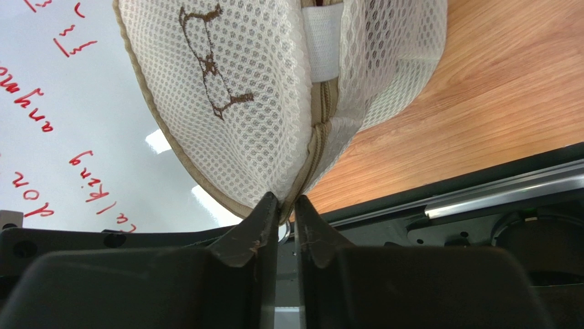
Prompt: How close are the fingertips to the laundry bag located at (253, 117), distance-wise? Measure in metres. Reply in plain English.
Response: From the fingertips, the distance to the laundry bag located at (253, 117) comes to 0.044 m.

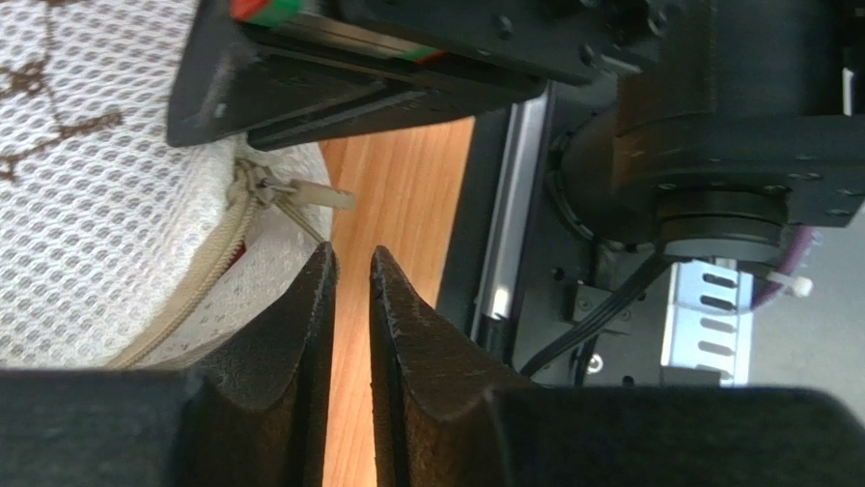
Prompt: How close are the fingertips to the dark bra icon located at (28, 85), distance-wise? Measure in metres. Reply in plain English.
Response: From the fingertips, the distance to the dark bra icon located at (28, 85) comes to 0.095 m.

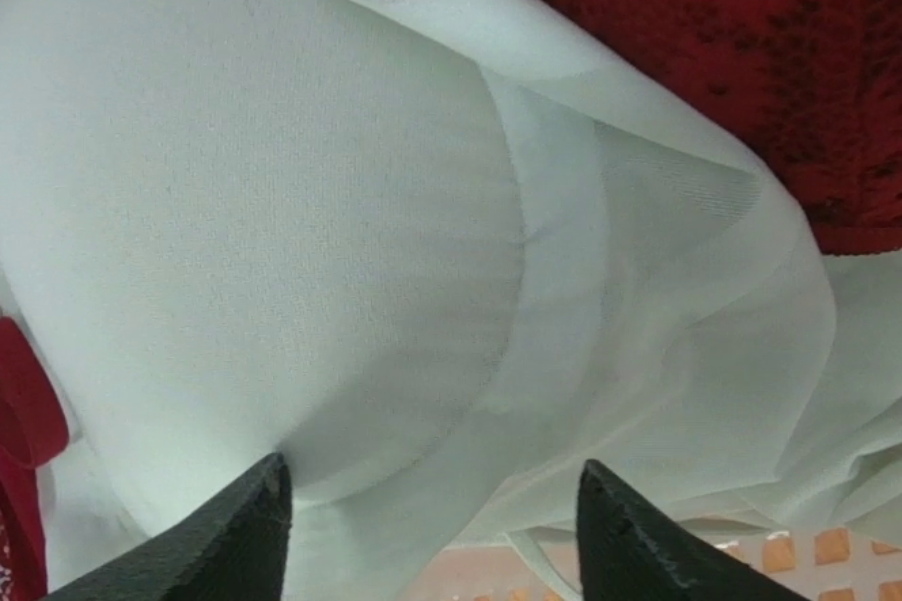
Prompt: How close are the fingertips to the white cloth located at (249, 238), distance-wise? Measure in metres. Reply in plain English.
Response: From the fingertips, the distance to the white cloth located at (249, 238) comes to 0.050 m.

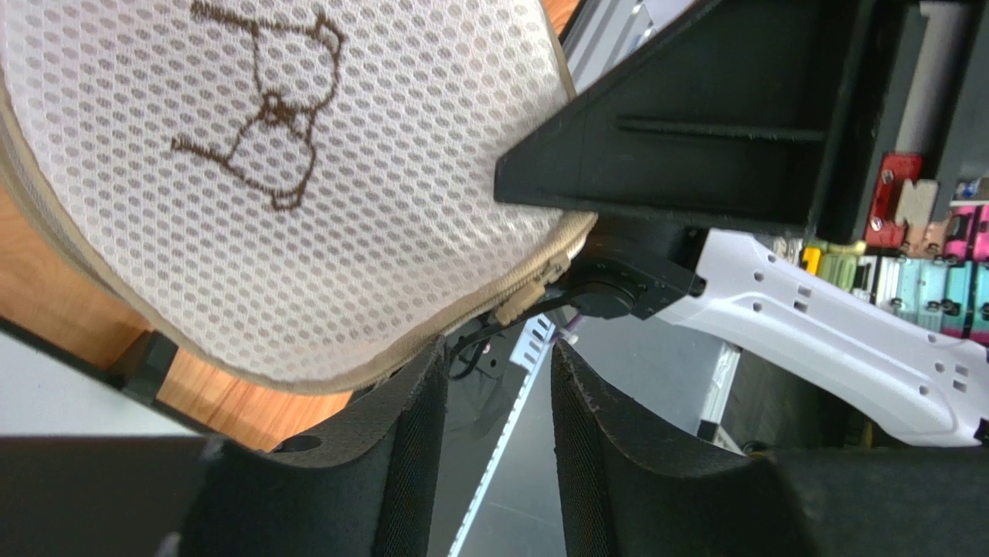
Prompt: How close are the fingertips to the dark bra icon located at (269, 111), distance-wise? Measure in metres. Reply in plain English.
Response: From the fingertips, the distance to the dark bra icon located at (269, 111) comes to 0.093 m.

